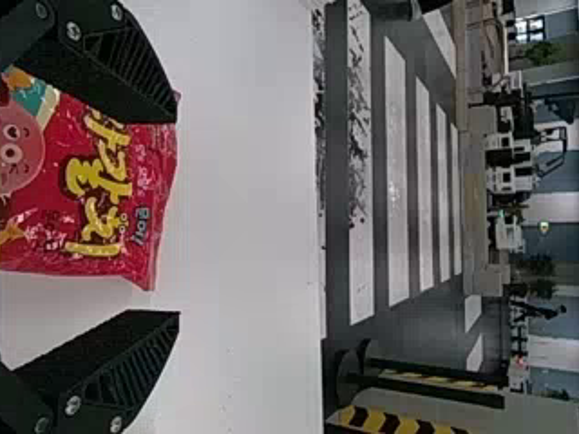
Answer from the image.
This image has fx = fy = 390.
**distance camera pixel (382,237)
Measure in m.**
Close to 3.027 m.

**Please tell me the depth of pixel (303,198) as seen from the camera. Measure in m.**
Roughly 0.600 m.

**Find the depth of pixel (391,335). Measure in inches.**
Maybe 122.9 in.

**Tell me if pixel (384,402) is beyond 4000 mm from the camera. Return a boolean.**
false

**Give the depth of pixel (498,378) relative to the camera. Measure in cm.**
The camera is 225.7 cm from pixel (498,378).

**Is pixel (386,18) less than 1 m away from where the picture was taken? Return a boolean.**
false

